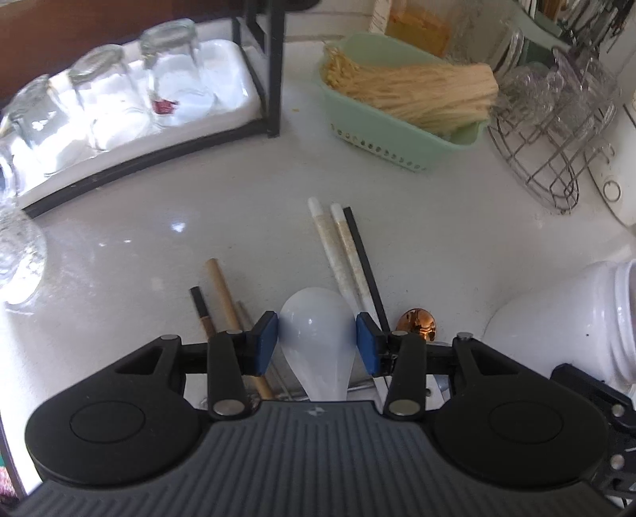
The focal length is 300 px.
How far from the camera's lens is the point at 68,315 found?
0.153 m

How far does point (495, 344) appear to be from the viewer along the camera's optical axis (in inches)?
7.43

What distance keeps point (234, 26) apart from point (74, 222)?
0.255 meters

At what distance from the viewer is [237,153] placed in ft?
0.733

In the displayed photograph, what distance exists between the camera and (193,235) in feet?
0.626

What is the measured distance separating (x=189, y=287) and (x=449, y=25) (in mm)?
360

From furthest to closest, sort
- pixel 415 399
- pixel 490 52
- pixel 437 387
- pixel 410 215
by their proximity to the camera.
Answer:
1. pixel 490 52
2. pixel 410 215
3. pixel 437 387
4. pixel 415 399

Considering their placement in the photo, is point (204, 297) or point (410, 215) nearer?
point (204, 297)

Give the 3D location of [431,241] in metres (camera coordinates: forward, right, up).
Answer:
(0.216, 0.087, 0.006)

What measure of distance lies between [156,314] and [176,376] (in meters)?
0.112

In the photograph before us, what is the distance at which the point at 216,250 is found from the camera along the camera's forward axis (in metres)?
0.189

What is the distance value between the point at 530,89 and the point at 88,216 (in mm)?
423

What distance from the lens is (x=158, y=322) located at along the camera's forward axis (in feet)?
0.541

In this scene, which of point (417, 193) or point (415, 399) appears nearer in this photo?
point (415, 399)

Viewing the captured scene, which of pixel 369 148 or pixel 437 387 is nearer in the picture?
pixel 437 387

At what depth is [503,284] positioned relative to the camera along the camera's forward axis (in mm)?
211

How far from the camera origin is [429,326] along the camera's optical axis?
17.8cm

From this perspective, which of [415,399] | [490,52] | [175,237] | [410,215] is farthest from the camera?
[490,52]

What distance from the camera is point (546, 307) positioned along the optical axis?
8.20 inches

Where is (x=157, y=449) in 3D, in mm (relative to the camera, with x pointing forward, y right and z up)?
(43, -32, -40)

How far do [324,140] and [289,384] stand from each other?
19.0cm

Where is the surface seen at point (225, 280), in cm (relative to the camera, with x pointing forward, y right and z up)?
(18.2, -5.8, -2.0)

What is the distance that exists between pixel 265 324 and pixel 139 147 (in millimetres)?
173
